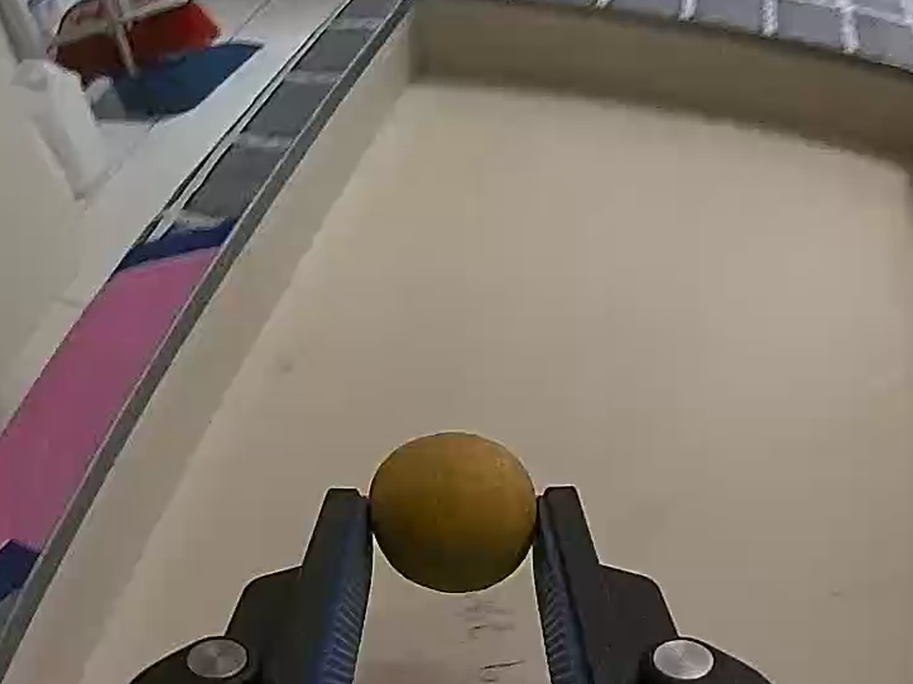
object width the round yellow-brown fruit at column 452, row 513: 24 millimetres
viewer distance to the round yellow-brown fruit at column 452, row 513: 108 millimetres
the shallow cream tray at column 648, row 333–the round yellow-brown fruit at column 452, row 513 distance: 117 millimetres
